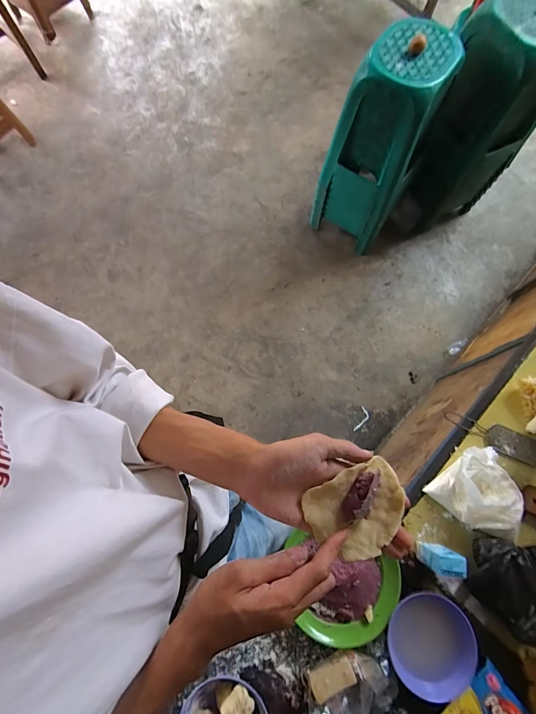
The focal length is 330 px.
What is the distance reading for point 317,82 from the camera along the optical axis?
211.1 centimetres

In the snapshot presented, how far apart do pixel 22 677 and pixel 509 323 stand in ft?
4.569

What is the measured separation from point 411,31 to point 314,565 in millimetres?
1480

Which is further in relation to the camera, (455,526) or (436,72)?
(436,72)

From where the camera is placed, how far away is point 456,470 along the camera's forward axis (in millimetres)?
676

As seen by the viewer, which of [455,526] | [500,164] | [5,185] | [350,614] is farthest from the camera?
[5,185]

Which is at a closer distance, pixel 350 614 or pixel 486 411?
pixel 350 614

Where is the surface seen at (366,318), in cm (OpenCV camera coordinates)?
(47.1, -18.4, 158.7)

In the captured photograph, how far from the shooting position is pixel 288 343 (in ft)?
5.117

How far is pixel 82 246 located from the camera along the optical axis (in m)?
1.665

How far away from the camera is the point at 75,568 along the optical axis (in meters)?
0.212

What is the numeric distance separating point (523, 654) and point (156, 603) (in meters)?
0.703

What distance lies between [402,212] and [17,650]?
1887 millimetres

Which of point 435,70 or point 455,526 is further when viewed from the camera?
point 435,70

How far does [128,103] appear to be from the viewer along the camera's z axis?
6.680 ft

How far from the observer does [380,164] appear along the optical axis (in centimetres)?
123.0

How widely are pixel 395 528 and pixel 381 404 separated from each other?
48.93 inches

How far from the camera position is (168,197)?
178.4cm

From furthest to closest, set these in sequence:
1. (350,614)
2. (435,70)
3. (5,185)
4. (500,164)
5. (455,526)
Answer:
(5,185)
(500,164)
(435,70)
(455,526)
(350,614)

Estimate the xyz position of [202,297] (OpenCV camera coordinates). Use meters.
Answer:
(-0.321, -0.294, 1.633)

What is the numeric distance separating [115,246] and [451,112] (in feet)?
5.196

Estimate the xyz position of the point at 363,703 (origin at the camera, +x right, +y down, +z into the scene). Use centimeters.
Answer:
(15.4, 55.9, 53.3)

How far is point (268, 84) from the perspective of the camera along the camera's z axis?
205.5cm
